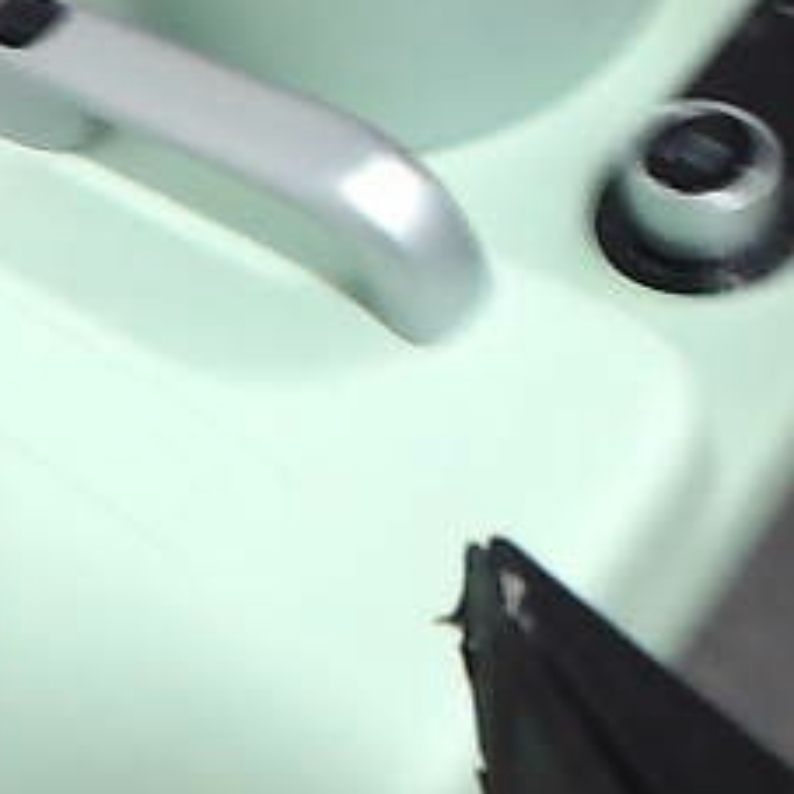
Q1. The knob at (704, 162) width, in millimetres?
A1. 33 mm

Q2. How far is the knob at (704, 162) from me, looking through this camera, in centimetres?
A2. 35.3 cm

